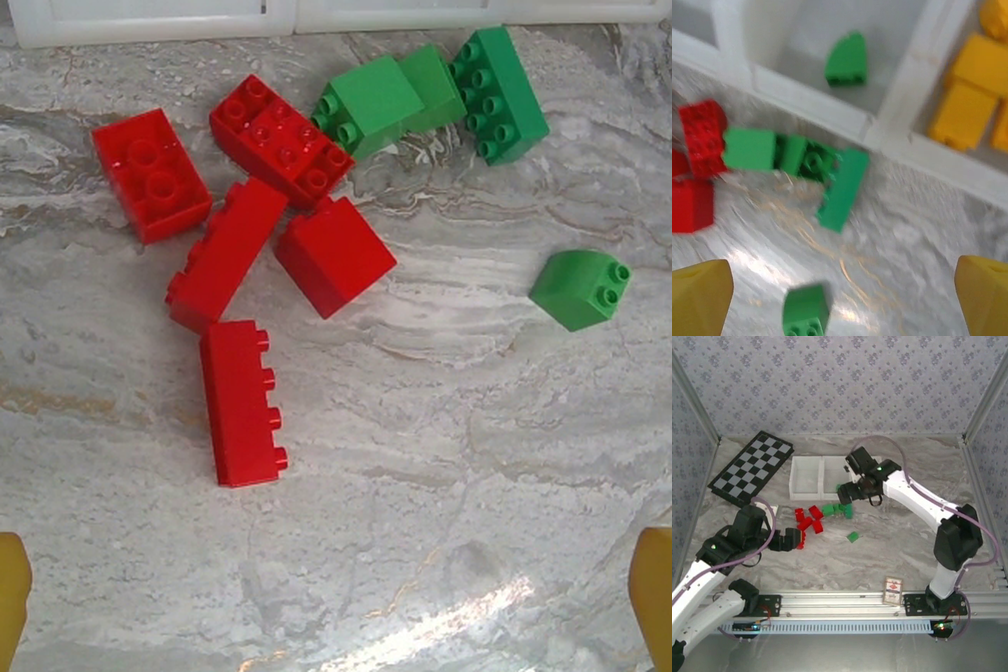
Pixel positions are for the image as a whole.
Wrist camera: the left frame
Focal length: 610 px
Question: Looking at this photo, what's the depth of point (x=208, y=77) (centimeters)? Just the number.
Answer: 29.2

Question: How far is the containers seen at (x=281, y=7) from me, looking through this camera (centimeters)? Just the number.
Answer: 27.3

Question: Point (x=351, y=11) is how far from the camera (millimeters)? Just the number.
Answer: 288

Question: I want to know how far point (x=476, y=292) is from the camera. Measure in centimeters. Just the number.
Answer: 31.4

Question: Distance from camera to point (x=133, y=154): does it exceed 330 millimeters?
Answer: no

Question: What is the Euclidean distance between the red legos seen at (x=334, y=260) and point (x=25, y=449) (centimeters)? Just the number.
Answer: 14.5

